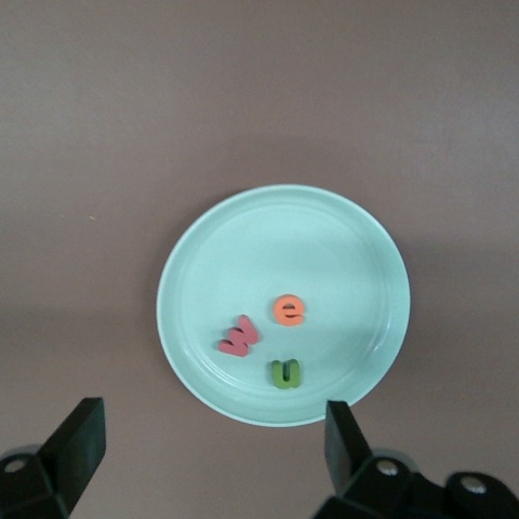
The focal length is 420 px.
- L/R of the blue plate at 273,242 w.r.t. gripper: right
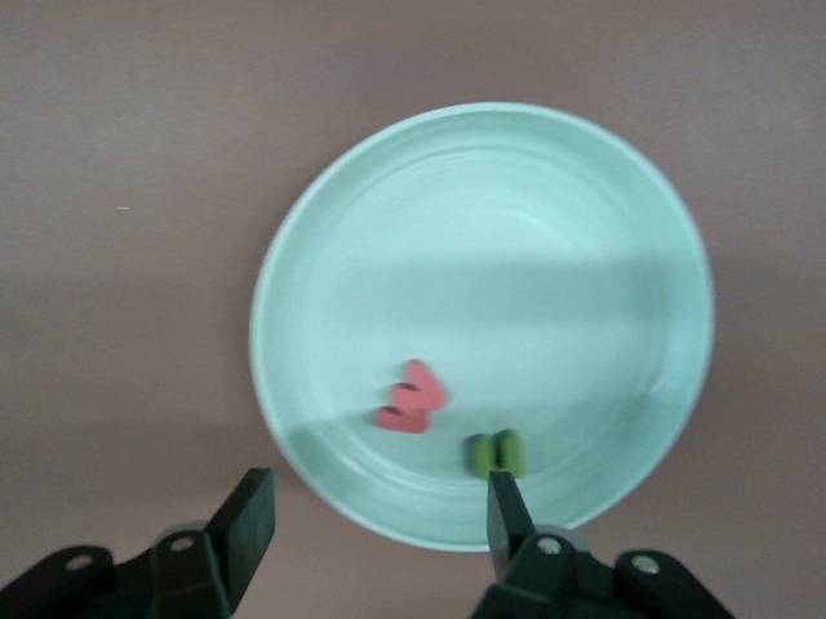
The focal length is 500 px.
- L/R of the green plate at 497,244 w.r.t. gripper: right
